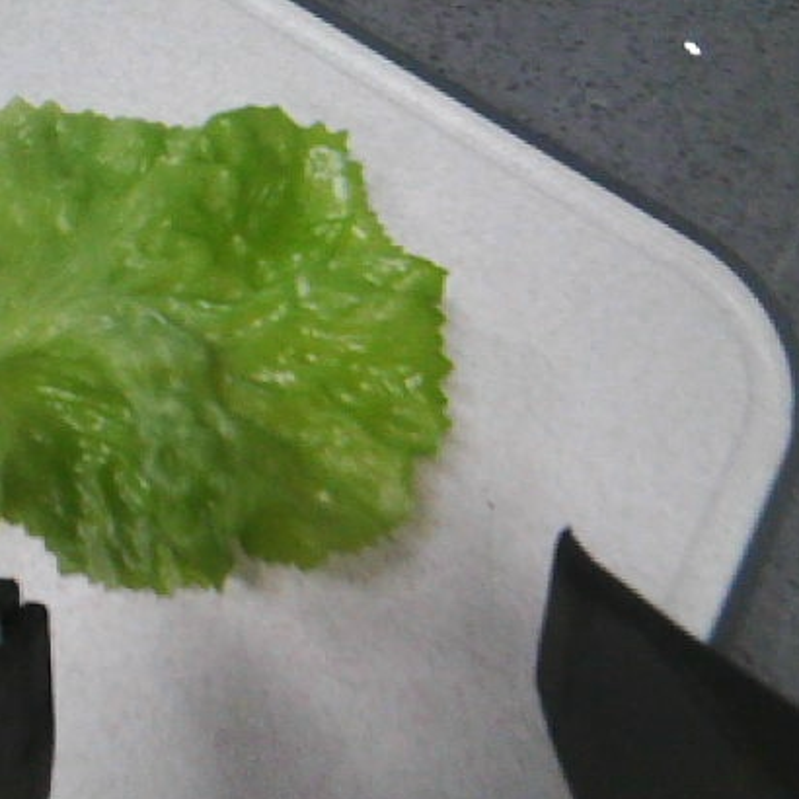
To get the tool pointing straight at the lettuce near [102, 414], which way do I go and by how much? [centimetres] The move is 3.6 cm to the left and 0.0 cm up.
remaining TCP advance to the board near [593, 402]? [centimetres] The board near [593, 402] is 10.3 cm ahead.
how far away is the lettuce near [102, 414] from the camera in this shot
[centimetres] It's roughly 18.3 cm from the lens.
